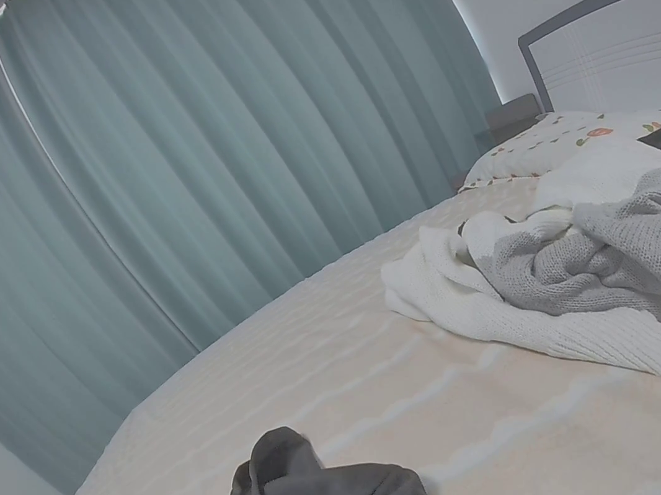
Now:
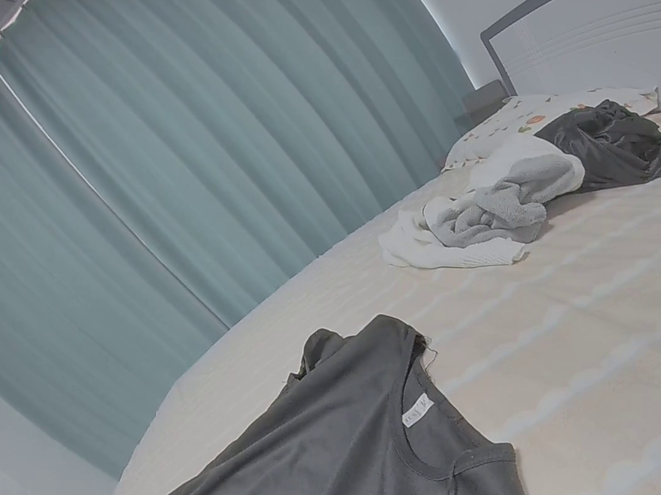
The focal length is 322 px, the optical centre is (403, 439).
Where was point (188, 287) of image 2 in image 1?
[157, 301]
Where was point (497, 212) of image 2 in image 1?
[641, 256]
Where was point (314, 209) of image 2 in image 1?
[307, 224]
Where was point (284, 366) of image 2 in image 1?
[216, 471]
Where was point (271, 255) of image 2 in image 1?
[256, 274]
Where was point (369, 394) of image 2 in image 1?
out of view
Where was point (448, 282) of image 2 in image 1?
[519, 383]
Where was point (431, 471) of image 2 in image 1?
out of view
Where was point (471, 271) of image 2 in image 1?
[570, 368]
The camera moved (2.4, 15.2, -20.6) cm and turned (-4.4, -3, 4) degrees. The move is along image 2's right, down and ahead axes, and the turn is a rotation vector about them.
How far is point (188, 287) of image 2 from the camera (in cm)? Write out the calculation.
Match in image 1: (157, 301)
Lens distortion: too large to triangulate
Depth ≈ 136.4 cm
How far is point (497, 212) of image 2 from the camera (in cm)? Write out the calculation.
Match in image 1: (641, 256)
Lens distortion: too large to triangulate
Depth ≈ 33.6 cm
